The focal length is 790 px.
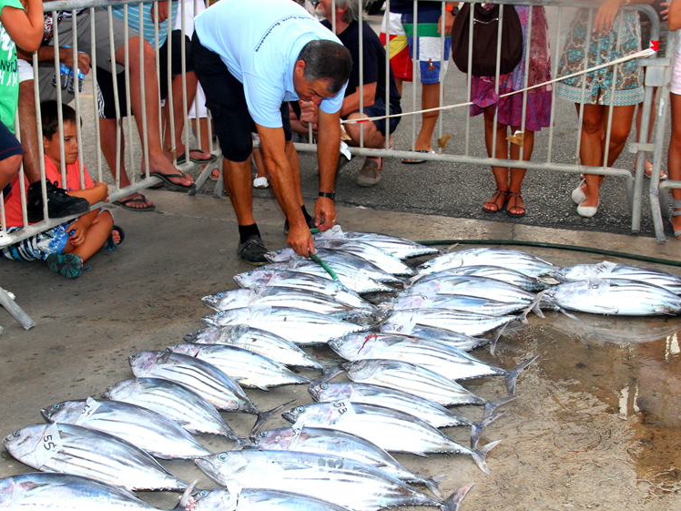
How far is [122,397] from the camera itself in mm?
3210

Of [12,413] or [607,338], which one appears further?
[607,338]

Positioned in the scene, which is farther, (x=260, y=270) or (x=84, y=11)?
(x=84, y=11)

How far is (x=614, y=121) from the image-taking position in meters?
5.55

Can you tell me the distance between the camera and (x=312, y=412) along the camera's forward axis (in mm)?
3082

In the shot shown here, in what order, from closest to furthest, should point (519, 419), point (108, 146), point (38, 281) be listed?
1. point (519, 419)
2. point (38, 281)
3. point (108, 146)

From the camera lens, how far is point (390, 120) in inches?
254

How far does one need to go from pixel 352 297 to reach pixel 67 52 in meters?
2.67

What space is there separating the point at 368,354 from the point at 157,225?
8.19ft

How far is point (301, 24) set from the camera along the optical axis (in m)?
4.32

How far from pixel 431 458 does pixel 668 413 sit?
1.04 meters

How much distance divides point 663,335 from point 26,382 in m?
3.06

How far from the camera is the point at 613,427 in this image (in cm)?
314

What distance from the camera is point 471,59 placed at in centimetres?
568

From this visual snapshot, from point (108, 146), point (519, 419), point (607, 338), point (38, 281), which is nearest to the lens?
point (519, 419)

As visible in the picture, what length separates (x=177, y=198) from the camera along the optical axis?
620 cm

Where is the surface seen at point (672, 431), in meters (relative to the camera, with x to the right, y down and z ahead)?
(1.33, 0.70, 3.10)

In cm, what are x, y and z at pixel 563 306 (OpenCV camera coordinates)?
(119, 27, 416)

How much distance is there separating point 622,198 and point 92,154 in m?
4.65

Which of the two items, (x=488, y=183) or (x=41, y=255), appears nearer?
(x=41, y=255)

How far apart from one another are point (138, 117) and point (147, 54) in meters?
0.45

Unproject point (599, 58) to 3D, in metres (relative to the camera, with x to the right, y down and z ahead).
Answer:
(1.79, -1.36, 5.44)

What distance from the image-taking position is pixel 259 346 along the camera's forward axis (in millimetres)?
3669
